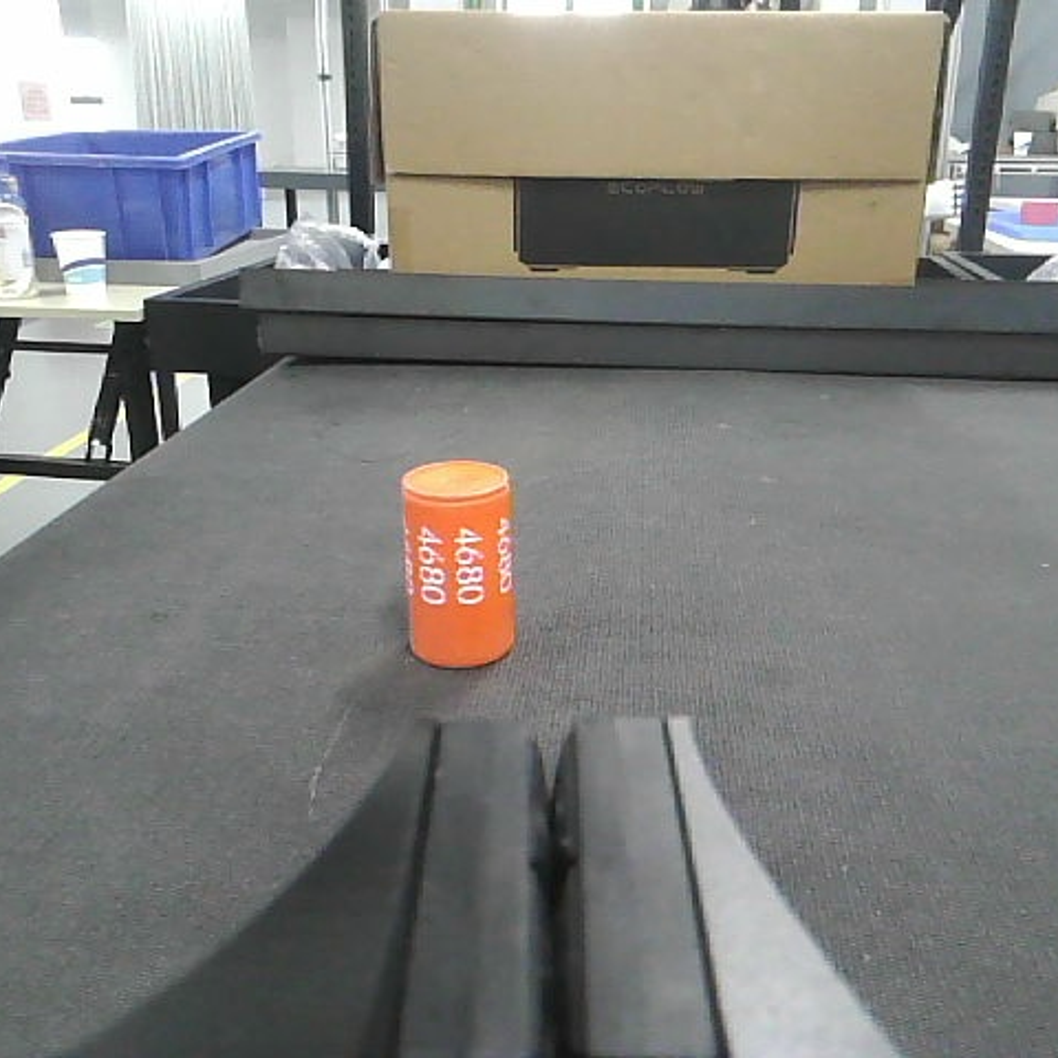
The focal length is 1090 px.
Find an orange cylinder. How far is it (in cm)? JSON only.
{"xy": [457, 565], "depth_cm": 45.0}
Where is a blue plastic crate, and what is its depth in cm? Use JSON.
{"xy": [124, 190], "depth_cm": 158.2}
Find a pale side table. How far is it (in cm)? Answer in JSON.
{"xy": [34, 307], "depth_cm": 144.3}
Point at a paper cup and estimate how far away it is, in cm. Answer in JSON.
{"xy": [78, 261], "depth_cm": 150.3}
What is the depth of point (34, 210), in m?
1.583
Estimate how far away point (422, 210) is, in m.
0.970
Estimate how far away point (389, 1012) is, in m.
0.074
